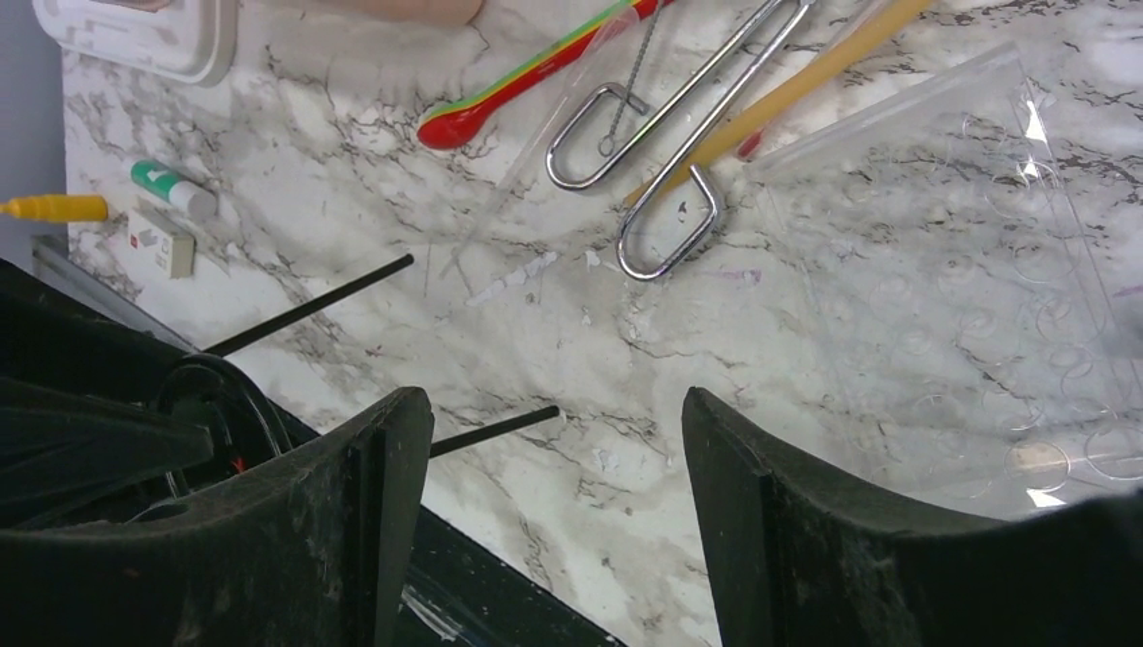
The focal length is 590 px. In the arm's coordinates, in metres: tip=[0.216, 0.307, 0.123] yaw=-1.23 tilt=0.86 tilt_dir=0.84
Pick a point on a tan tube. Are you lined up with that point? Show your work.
Tan tube: at (855, 47)
Where the gripper would land if lowered vertically: (691, 337)
Gap right in the picture ~ 0.058 m
Gap up in the picture ~ 0.100 m
Picture right, in the arm's axes = (cos(yaw), sin(yaw)) = (cos(-1.23), sin(-1.23)) = (0.334, -0.942)
Picture up, in the arm's axes = (-sin(yaw), cos(yaw)) = (0.942, 0.334)
Move = gap right * picture right + gap up * picture up = 0.058 * (0.334, -0.942) + 0.100 * (0.942, 0.334) = (0.114, -0.021) m
Goal = tip + move = (0.216, 0.307) + (0.114, -0.021) = (0.330, 0.286) m
Length of the move = sqrt(0.114**2 + (-0.021)**2) = 0.116 m
Lined up (within 0.02 m)? 0.116 >= 0.02, so no
